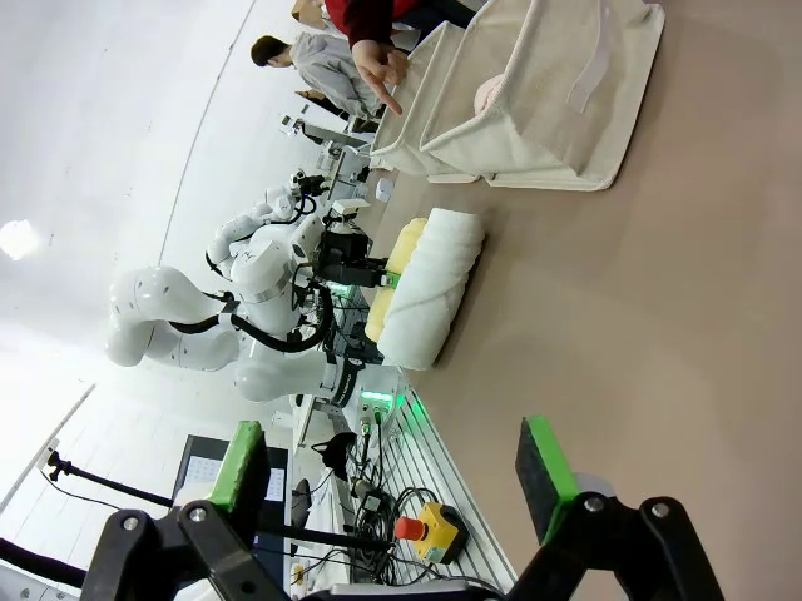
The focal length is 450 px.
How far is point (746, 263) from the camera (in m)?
0.22
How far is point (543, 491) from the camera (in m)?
0.11
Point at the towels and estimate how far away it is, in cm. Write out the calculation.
Position in the image: (432, 294)
Edge pixels: (400, 366), (462, 211)
Apparent span = sqrt((462 - 400)^2 + (366 - 211)^2) = 167 px
Physical span: about 21.4 cm
Distance = focal length * physical span / apparent span = 450 * 21.4 / 167 = 57.7 cm
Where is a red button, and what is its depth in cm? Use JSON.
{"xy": [407, 529], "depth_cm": 64.8}
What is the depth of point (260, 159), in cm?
456.9
